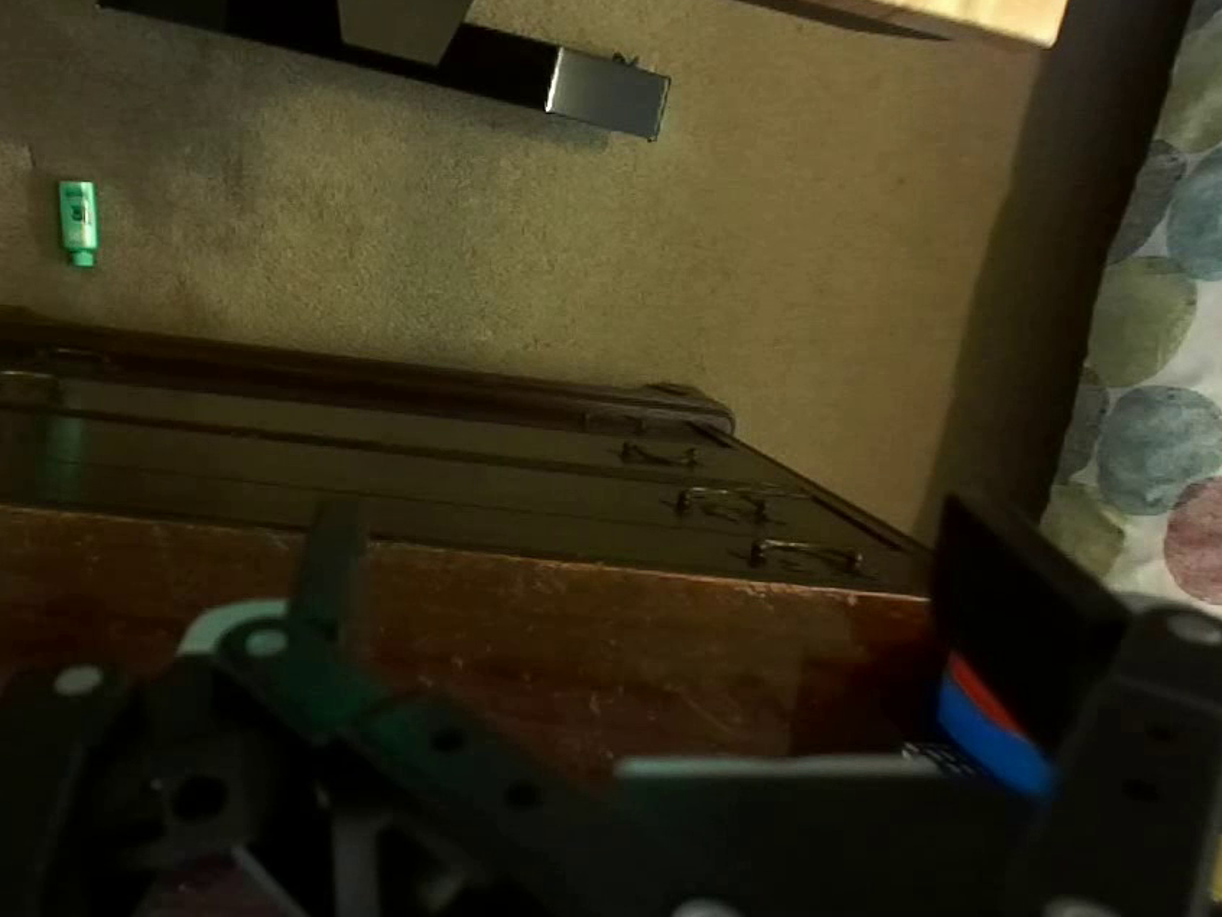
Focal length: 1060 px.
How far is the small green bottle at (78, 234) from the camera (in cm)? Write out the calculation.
Real span ≈ 10.1 cm
Edges: (76, 180), (80, 268)
Span in pixels = √((80 − 76)² + (268 − 180)²) = 88 px
Depth = focal length × real span ÷ span in pixels = 1060 × 10.1 ÷ 88 = 121.7 cm
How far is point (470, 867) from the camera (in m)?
0.080
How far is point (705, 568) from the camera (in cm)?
56.5
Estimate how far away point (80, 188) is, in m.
1.222
